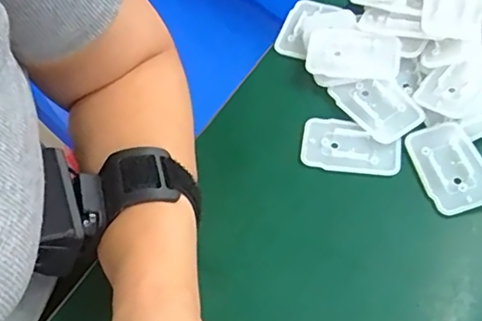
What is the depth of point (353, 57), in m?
0.40
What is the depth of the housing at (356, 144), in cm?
37.4
